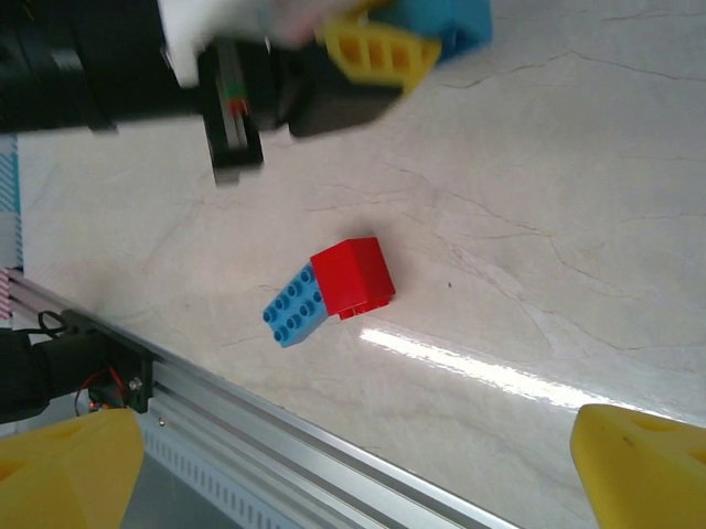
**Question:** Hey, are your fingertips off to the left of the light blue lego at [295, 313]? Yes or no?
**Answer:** No.

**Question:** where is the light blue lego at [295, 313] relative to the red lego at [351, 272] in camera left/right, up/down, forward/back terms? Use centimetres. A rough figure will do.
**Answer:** Left by 4 centimeters, down by 3 centimeters and forward by 5 centimeters.

